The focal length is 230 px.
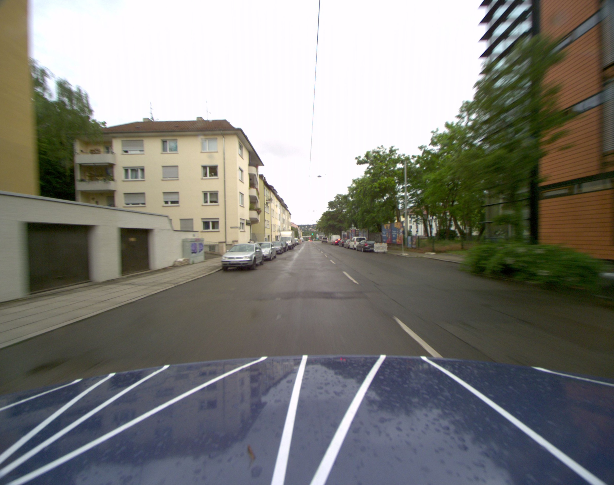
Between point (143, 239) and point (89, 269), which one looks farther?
point (143, 239)

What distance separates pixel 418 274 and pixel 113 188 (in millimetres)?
30739

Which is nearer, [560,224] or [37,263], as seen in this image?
[37,263]

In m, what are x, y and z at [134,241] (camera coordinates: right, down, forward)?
(-7.87, -0.05, 10.42)

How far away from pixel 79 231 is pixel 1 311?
3130 mm

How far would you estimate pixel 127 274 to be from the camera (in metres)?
10.0

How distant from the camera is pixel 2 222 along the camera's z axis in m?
5.72

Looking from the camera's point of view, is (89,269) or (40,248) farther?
(89,269)

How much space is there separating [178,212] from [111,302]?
69.9ft

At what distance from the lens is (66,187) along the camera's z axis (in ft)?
93.5

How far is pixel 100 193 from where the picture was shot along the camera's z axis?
1040 inches

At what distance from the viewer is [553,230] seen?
10.7 metres

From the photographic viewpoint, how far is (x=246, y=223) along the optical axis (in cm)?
2824

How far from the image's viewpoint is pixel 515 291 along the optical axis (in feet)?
26.4

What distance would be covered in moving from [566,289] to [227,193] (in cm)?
2550

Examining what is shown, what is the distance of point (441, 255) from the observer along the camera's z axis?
1972cm

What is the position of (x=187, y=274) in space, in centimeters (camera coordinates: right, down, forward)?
(-597, 157, 1152)

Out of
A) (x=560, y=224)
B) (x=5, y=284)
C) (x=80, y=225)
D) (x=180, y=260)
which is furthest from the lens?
(x=180, y=260)

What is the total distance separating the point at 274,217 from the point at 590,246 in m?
45.4

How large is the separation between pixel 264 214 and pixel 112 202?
67.3 ft

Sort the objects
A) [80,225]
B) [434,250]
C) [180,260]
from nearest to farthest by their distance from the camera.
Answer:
1. [80,225]
2. [180,260]
3. [434,250]

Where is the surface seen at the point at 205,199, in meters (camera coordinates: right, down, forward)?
(-11.31, -4.88, 25.64)

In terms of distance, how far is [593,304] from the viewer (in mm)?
6648
